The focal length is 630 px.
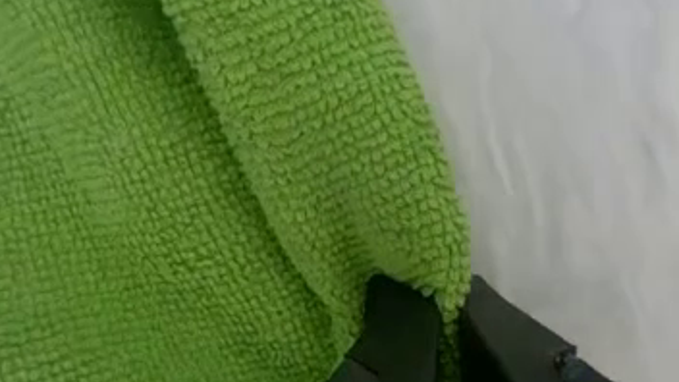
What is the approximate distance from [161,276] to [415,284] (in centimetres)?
4.4

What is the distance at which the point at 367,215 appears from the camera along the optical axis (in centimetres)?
10.2

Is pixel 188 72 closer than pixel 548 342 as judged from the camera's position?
No

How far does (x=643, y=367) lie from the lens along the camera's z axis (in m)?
0.108

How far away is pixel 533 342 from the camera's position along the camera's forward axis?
0.252ft

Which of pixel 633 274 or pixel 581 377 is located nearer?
pixel 581 377

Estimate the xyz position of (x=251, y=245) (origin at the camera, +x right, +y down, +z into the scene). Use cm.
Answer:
(-1.5, 1.0, 10.9)

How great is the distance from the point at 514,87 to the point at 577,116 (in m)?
0.013

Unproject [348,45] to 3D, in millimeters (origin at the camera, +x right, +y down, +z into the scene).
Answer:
(2, -23, 101)

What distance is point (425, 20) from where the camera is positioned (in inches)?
4.28

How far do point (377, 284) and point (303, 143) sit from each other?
0.026m

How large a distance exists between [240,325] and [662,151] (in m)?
0.082

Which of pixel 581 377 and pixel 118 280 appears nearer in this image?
pixel 581 377

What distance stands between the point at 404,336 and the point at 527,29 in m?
0.061

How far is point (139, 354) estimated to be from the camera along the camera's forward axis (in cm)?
11.0

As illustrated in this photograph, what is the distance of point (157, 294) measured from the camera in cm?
10.9

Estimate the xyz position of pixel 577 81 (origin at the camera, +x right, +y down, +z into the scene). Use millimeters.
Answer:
(43, -20, 110)

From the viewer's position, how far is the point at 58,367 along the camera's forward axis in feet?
0.355

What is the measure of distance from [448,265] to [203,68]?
51mm

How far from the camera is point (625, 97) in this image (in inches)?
4.32

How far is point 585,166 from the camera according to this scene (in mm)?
109
